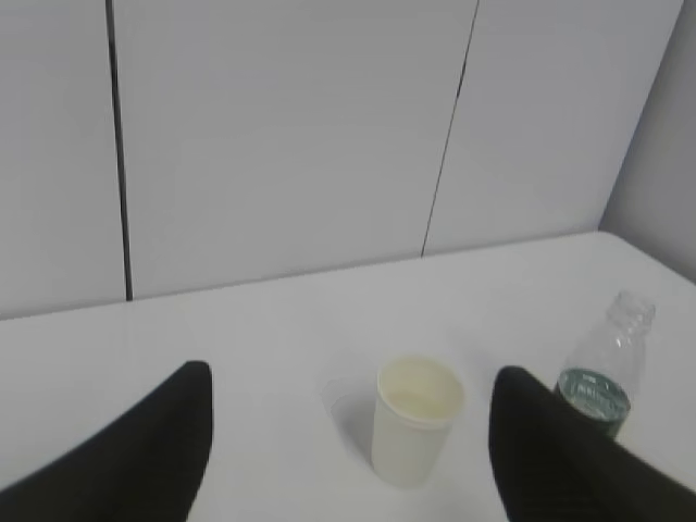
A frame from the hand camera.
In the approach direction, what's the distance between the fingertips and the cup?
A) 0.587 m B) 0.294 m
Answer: B)
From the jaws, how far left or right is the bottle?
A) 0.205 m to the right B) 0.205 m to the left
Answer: A)
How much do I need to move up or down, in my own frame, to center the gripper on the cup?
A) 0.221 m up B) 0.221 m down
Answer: B)
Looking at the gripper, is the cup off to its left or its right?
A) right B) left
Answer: A)
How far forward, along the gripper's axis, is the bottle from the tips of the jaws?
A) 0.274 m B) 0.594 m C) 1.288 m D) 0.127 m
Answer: A)
